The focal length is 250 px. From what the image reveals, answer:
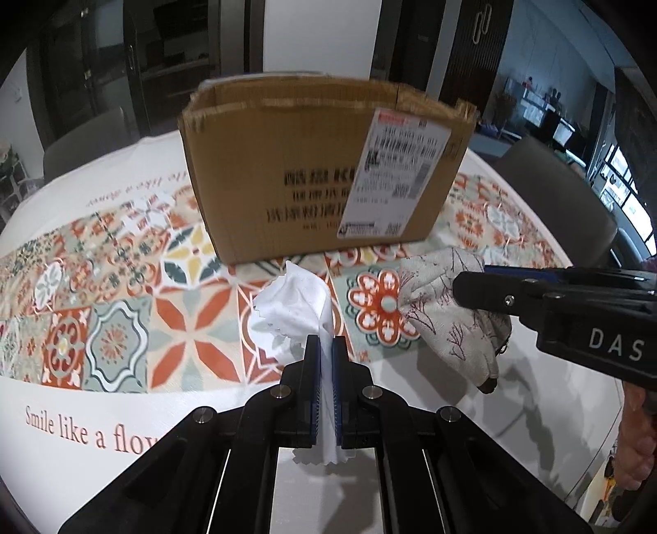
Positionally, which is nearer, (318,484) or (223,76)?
(318,484)

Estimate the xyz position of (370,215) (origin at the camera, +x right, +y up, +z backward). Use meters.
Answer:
(0.042, 0.059, -0.225)

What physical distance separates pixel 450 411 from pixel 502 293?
5.9 cm

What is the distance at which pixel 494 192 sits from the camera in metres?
0.396

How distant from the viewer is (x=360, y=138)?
0.520ft

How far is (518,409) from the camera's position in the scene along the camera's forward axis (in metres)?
0.169

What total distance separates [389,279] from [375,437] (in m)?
0.191

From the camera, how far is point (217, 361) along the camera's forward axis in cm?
18.3

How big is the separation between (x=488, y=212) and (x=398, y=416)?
40.4 centimetres

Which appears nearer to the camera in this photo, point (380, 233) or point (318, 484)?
point (318, 484)

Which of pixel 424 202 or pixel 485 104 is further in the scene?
pixel 485 104

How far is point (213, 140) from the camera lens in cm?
13.3

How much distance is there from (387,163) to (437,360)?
172 millimetres

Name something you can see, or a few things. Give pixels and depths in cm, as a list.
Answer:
- thin white cloth (296, 304): 13.3 cm

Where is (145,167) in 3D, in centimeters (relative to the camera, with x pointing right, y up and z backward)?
(-34.4, 21.4, -35.7)

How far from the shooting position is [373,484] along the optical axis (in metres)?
0.137

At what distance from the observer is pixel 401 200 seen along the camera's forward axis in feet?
0.715

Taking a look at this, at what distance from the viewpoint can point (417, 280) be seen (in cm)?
12.7
